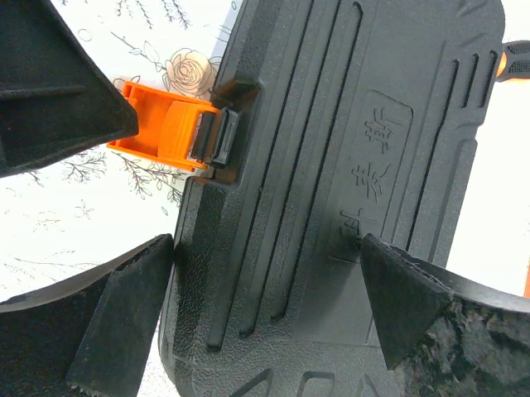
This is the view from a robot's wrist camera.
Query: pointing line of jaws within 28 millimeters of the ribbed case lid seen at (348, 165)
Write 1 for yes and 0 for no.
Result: 0
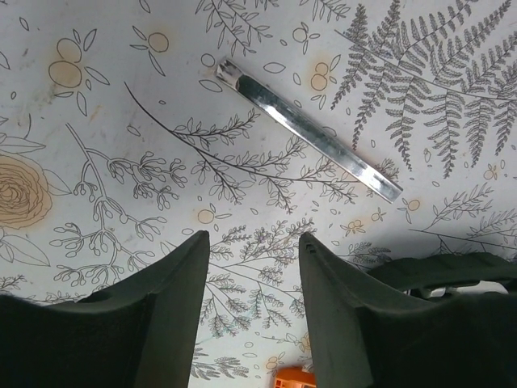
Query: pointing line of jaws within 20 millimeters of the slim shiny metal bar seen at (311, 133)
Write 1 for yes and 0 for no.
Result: 0
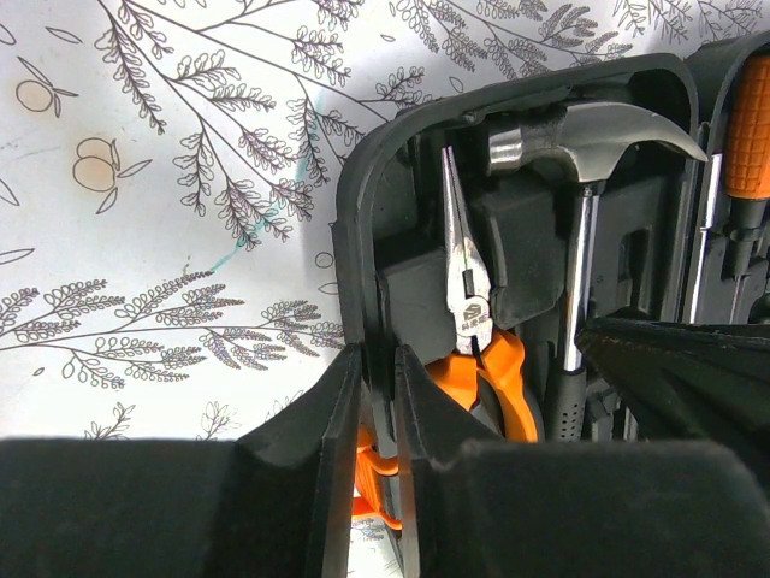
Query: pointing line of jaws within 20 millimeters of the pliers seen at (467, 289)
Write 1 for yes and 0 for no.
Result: 0
